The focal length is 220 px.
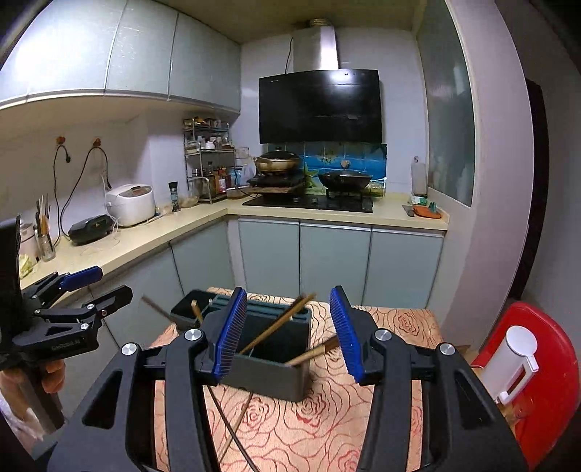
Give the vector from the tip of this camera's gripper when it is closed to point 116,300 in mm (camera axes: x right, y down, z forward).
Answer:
(-148, 17, 14)

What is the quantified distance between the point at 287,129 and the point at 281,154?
256 millimetres

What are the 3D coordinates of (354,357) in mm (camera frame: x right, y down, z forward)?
(25, 44, 72)

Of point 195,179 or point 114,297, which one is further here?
point 195,179

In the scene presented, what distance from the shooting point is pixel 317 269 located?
119.5cm

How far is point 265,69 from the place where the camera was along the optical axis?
1.384 meters

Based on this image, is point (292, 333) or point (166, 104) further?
point (166, 104)

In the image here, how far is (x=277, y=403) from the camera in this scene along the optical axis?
30.4 centimetres

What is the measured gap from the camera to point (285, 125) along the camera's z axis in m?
1.404

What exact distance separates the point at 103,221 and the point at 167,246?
1.344 ft

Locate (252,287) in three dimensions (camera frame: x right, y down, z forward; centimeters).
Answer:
(-23.4, 31.9, 140.6)

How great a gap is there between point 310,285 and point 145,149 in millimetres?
1287

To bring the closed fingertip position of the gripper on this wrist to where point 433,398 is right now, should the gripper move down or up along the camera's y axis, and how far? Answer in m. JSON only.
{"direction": "down", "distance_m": 0.018}

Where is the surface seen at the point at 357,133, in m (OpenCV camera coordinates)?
(0.440, -0.673, 1.279)

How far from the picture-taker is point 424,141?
48.33 inches

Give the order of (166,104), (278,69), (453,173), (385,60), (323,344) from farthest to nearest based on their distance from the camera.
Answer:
(278,69) → (385,60) → (166,104) → (453,173) → (323,344)

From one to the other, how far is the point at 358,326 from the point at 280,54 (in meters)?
1.892

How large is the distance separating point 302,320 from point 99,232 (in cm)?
107.9

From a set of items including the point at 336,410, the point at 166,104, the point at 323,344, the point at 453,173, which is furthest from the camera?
the point at 166,104

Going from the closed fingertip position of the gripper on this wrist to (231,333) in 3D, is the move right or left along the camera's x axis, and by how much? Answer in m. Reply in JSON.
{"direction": "left", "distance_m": 0.025}

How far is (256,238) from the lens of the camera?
1259 millimetres

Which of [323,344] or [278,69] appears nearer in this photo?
[323,344]

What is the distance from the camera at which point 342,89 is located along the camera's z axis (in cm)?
119.1

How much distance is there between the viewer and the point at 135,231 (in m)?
0.898

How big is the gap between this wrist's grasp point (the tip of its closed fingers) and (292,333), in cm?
19.3

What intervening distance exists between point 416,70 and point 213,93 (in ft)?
4.742

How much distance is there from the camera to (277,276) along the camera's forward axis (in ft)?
4.271
